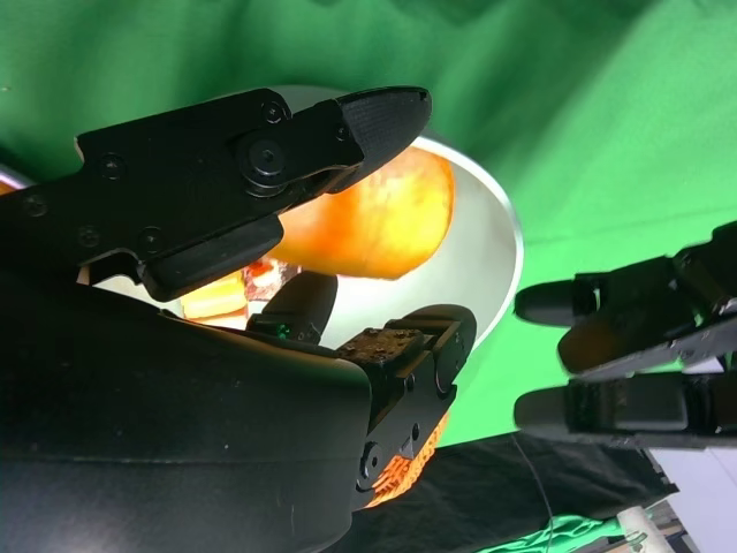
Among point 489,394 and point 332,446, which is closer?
point 332,446

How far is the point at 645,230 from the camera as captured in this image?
1.247ft

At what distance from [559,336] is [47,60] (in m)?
0.466

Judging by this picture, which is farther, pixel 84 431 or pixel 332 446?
pixel 332 446

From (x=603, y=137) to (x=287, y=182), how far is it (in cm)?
27.8

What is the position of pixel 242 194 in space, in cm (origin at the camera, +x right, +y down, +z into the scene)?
(-2.3, -1.4, 7.9)

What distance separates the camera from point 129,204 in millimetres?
68

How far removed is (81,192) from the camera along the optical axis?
2.53 inches

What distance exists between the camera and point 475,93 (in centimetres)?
24.2

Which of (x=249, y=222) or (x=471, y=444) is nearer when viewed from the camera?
(x=249, y=222)

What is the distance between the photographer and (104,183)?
0.217ft

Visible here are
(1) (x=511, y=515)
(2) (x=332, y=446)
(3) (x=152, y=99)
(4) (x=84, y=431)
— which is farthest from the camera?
(1) (x=511, y=515)

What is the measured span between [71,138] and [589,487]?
3.297 ft

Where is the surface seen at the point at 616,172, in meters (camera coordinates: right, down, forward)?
(0.174, -0.074, 0.318)

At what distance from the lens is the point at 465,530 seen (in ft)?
2.593

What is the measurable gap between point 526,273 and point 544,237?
3.9 centimetres

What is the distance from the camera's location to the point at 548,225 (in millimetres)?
340

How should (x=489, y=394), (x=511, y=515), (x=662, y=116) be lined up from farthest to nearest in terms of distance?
(x=511, y=515)
(x=489, y=394)
(x=662, y=116)

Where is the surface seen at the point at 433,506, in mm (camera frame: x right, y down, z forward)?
(110, 422, 812)

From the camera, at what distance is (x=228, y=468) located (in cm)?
6.1

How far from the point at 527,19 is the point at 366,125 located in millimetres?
176

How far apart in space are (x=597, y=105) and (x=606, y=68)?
0.023 metres

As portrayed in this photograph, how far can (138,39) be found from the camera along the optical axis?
0.593 feet
